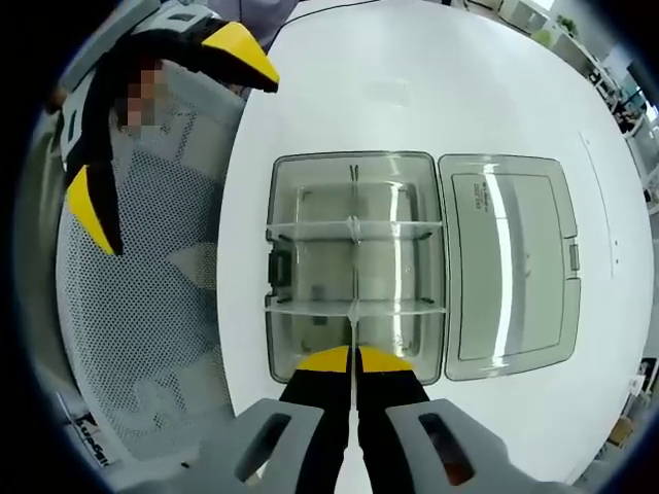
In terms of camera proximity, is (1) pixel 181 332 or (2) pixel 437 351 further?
(1) pixel 181 332

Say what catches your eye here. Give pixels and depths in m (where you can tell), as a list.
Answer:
- grey mesh chair (154, 319)
- clear plastic compartment box (309, 340)
- white table (340, 82): 0.208 m
- thin clear divider (353, 309)

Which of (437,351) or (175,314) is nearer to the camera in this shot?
(437,351)

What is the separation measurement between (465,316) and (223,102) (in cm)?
34.1

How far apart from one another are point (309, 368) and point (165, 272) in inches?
7.64

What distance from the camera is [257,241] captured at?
189mm

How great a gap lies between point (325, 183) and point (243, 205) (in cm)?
8.5

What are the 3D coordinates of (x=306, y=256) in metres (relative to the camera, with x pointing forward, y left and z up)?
(0.182, 0.033, -0.006)

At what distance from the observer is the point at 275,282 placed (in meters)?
0.138

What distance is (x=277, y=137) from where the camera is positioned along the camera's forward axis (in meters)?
0.203

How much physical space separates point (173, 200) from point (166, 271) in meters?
0.075

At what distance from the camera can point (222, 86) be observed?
0.606ft

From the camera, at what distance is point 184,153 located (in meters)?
0.172

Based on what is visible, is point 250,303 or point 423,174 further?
point 250,303

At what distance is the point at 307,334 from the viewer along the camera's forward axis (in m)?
0.173

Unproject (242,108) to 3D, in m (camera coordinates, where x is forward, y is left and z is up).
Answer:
(0.220, 0.138, 0.190)

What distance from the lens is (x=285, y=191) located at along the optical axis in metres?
0.167

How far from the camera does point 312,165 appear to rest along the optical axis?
156 mm
